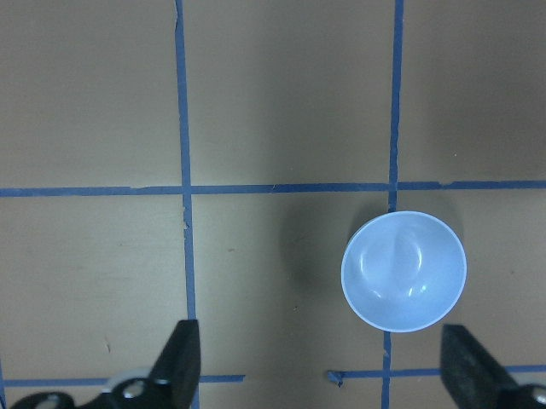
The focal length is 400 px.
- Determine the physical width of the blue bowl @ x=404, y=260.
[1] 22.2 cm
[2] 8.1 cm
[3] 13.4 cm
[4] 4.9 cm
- 3
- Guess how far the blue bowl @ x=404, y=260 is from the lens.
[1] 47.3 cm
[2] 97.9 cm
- 1
